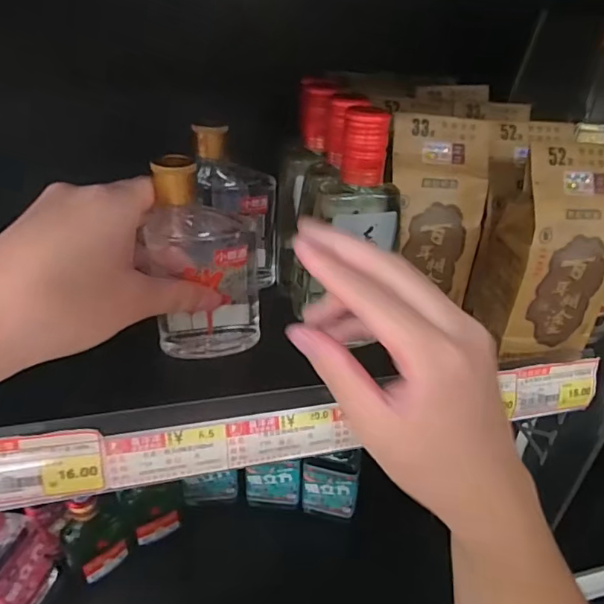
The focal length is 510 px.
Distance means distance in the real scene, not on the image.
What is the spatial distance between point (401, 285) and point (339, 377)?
0.169ft

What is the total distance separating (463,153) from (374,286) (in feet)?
0.56

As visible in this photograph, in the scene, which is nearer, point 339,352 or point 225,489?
point 339,352

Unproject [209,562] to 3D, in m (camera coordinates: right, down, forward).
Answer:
(-0.148, 0.431, 0.819)

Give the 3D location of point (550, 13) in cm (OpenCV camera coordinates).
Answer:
(19.3, -22.0, 39.3)

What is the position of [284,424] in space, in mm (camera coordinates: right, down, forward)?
(-9, 74, 297)

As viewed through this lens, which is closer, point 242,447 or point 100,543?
point 242,447

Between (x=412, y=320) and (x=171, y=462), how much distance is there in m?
0.16

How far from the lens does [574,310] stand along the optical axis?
33.1cm

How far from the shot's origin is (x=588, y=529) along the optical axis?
2.746 feet

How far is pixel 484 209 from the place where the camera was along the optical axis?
35.2cm

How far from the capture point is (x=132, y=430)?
0.922ft

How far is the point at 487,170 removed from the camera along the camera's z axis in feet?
1.14

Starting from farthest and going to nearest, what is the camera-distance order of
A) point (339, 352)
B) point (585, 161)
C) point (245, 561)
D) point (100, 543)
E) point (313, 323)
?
point (245, 561) > point (100, 543) > point (585, 161) > point (313, 323) > point (339, 352)

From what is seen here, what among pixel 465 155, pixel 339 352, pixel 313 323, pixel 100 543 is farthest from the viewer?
pixel 100 543

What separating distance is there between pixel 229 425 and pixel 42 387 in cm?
16.6

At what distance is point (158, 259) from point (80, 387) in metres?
0.13

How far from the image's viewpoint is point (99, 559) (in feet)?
1.81

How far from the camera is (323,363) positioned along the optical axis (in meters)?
0.24

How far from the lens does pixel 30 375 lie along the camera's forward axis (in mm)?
368

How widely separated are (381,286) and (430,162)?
15.5 cm

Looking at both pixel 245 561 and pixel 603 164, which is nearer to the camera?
pixel 603 164

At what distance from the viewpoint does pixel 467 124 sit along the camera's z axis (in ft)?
1.14
